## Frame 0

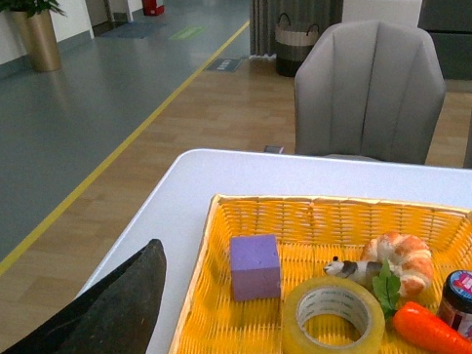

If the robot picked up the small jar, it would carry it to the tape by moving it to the left in the frame.
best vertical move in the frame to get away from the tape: up
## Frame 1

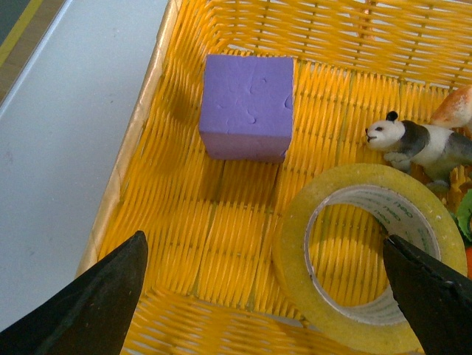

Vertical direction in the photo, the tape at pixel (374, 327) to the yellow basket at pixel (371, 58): up.
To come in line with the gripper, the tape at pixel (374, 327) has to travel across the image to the left.
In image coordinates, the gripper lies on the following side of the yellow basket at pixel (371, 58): left.
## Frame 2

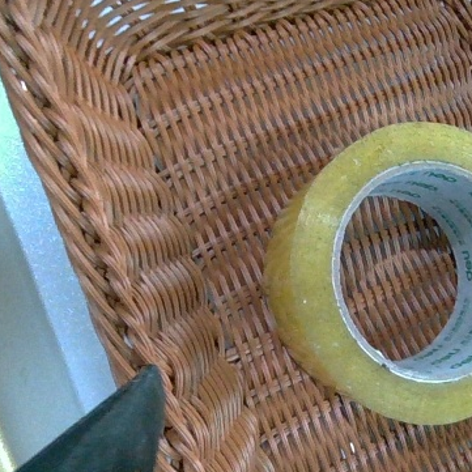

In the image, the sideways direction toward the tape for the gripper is right.
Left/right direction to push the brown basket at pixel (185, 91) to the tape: right.
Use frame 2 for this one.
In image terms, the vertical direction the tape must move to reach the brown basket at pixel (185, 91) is up.
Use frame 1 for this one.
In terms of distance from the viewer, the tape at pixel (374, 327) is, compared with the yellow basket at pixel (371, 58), closer.
